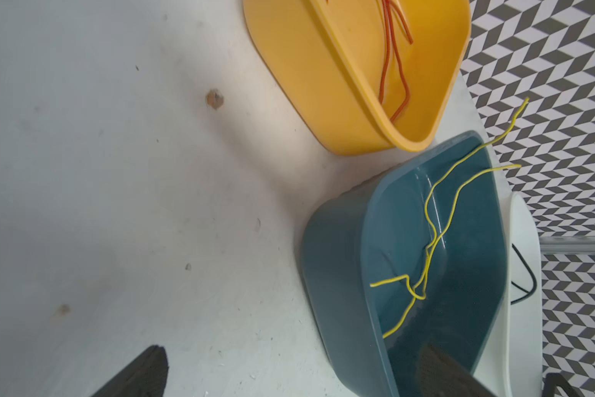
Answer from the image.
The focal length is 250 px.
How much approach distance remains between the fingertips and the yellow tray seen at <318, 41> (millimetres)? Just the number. 114
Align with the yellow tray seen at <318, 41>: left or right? right
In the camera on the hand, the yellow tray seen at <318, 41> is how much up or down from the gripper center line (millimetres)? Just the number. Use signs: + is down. -104
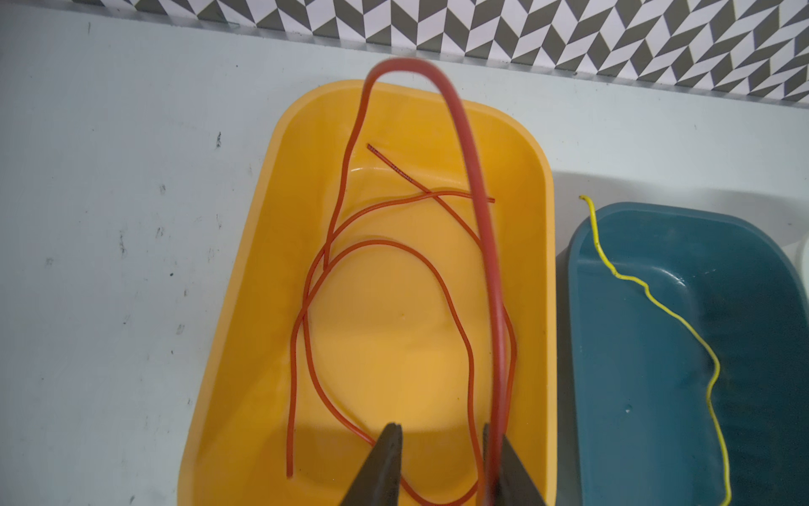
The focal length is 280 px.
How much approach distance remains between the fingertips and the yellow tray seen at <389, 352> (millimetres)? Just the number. 102
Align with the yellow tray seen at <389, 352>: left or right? left
